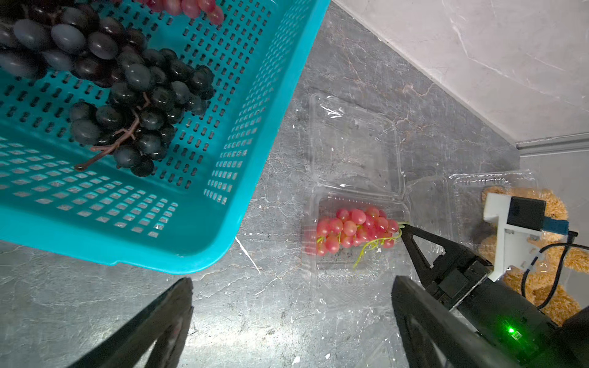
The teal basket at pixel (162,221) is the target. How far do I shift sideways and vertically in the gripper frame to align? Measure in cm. 10.9 centimeters left, then 2.1 centimeters down.
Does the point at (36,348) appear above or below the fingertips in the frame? Below.
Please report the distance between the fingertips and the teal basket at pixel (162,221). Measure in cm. 13.4 centimeters.
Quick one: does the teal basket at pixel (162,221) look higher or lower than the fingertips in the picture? Higher.
